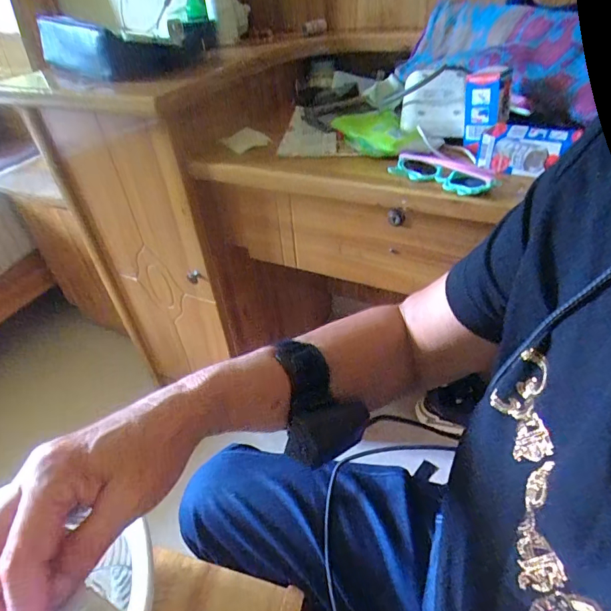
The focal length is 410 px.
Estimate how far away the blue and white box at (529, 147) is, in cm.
48.9
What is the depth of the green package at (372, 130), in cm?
58.7
